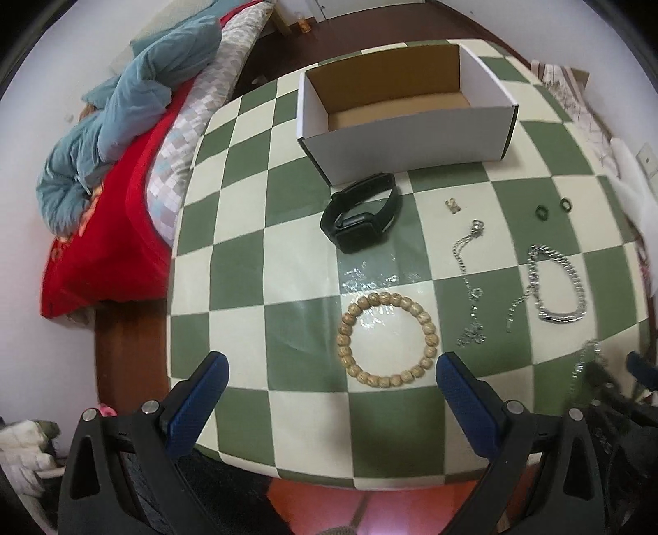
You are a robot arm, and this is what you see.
**Question:** Guess how far point <436, 441> is from the lens. Give it in centimeters.
**Answer:** 15.3

**Question:** I'm checking: point <311, 129> further than 40 cm from the camera?
**Answer:** no

**Question:** how much further is point <167, 182> than point <453, 454> from the cam
Give it in centimeters.
**Answer:** 20.6

**Question:** depth from camera for point <175, 261>
Give it in centimeters.
**Answer:** 29.6

**Question:** Tell me the distance between point <436, 441> and point <473, 403>. Give it in centimeters.
**Answer:** 11.7

**Question:** Taking depth into account, what's the distance between point <167, 182> and point <175, 261>? Give it in centimeters.
**Answer:** 17.0

**Question:** i need the depth for point <473, 403>
Give it in centimeters.
**Answer:** 7.3

**Question:** Point <311, 129> to point <453, 454>, how far? Give it in centimeters.
**Answer:** 29.5

